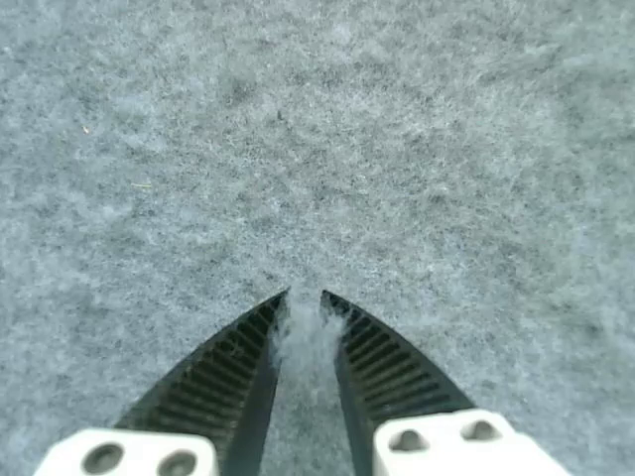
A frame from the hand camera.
<question>How far back from the lens is the point at (400, 195) in mm?</question>
<answer>143 millimeters</answer>
<question>The point at (400, 195) from the point at (289, 127), distance in mm?</question>
<answer>42 millimeters</answer>
<question>Not the pixel distance, the real one: how far is the point at (141, 234) from the point at (433, 95) in mm?</question>
<answer>104 millimeters</answer>
<question>Work out how far the point at (125, 66) is from the point at (338, 442). Report lengths in mm.</question>
<answer>138 millimeters</answer>
<question>i need the depth for the point at (433, 95)
Report lengths in mm.</question>
<answer>146 millimeters</answer>
<question>Please report the distance between the lens and the point at (289, 127). Report lengths in mm.</question>
<answer>146 millimeters</answer>
<question>So how far away from us is the point at (125, 66) in this picture in mm?</question>
<answer>150 millimeters</answer>
<question>The point at (338, 442) is less than 300 millimeters from camera, true? True or false?</question>
<answer>True</answer>
